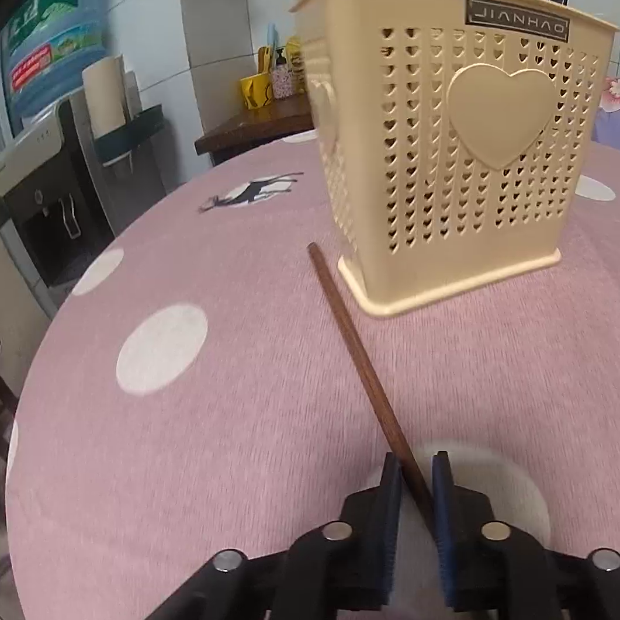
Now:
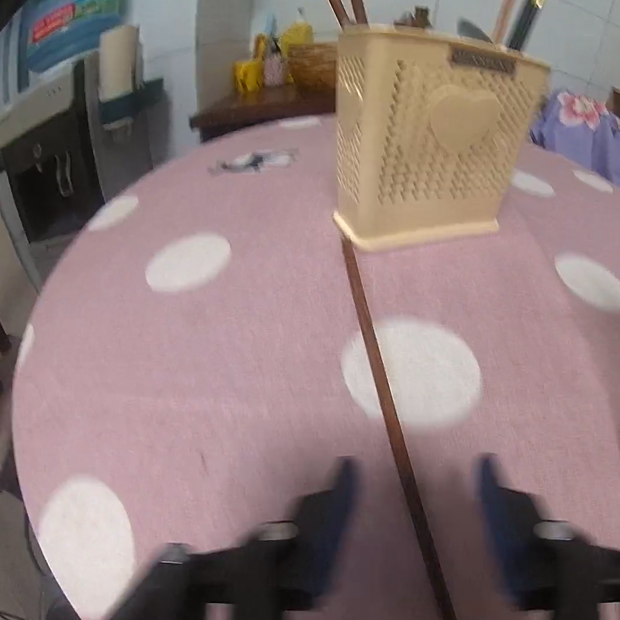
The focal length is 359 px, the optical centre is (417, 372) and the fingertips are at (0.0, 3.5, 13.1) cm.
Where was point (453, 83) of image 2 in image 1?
[481, 59]
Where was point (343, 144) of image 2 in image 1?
[332, 167]
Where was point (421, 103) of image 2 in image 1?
[434, 94]
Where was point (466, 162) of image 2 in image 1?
[513, 175]
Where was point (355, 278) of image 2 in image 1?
[369, 372]
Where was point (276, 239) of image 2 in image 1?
[264, 311]
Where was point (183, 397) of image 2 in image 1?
[157, 563]
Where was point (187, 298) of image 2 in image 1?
[156, 410]
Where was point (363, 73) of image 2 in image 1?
[329, 57]
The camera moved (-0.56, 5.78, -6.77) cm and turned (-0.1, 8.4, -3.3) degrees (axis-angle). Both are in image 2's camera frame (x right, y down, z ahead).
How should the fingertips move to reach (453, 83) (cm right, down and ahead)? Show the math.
Match in image 1: (481, 59)
Lens distortion: too large to triangulate
Depth by eye ≈ 16.1 cm
Right of the camera ≈ 2.2 cm
Down from the camera ≈ -17.2 cm
From the fingertips = (right, down, depth) - fingertips = (2.2, -17.2, 16.1) - (0.0, 3.5, 13.1) = (2.2, -20.7, 3.0) cm
Between the fingers? no
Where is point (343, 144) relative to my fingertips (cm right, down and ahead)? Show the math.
Match in image 1: (332, 167)
Lens distortion: too large to triangulate
Depth by eye ≈ 20.5 cm
Right of the camera ≈ -5.0 cm
Down from the camera ≈ -15.6 cm
From the fingertips = (right, down, depth) - fingertips = (-5.0, -15.6, 20.5) - (0.0, 3.5, 13.1) = (-5.0, -19.1, 7.4) cm
Between the fingers? no
